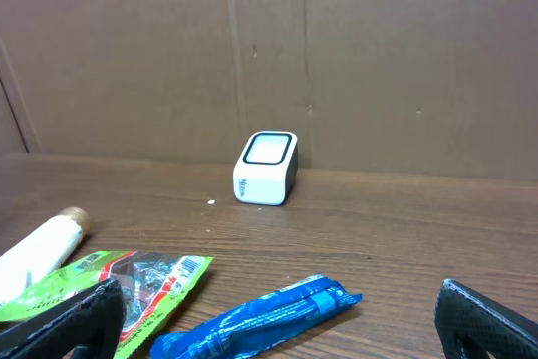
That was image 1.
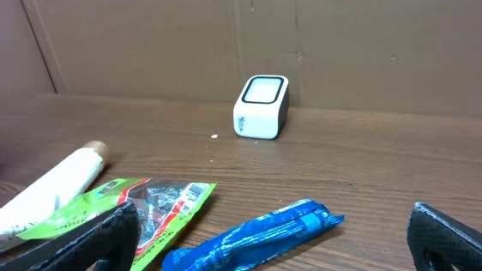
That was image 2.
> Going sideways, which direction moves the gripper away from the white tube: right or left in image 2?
right
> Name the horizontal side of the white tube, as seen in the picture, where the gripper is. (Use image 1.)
right
